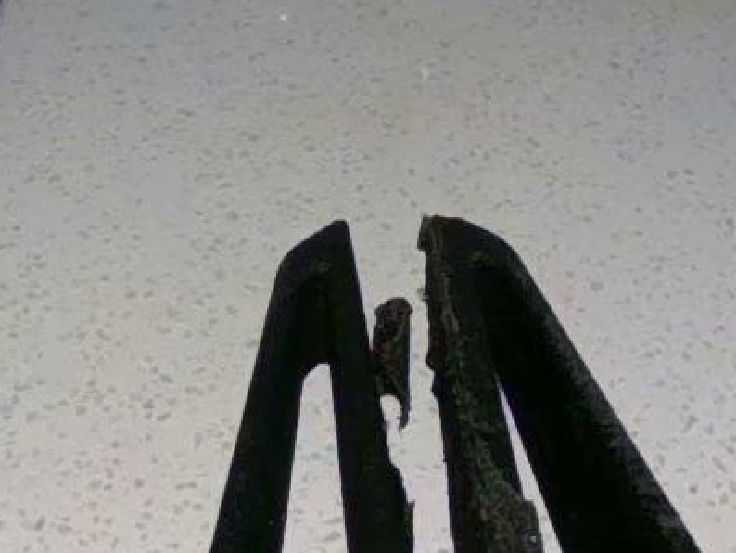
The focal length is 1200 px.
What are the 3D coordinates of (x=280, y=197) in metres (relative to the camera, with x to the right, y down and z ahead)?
(-0.029, -0.026, 0.392)

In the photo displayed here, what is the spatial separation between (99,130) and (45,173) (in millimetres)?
25

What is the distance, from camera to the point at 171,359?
0.350m

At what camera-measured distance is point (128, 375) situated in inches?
13.62

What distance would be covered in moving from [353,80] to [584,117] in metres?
0.083

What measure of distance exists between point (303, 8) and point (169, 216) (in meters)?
0.115

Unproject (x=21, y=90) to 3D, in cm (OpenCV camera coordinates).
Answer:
(-12.5, -6.7, 42.5)

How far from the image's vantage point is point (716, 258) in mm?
378

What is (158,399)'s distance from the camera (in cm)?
34.0

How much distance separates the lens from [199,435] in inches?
13.11

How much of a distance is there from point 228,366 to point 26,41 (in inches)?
6.80

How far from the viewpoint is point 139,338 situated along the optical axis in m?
0.354

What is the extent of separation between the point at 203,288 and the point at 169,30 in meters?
0.128

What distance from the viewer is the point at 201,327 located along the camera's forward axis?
35.7cm

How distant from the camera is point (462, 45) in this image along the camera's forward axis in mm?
443

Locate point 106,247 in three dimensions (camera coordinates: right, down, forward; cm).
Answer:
(-8.4, -0.9, 37.7)

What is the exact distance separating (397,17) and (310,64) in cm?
4.2

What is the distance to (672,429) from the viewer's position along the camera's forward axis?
33.7 cm
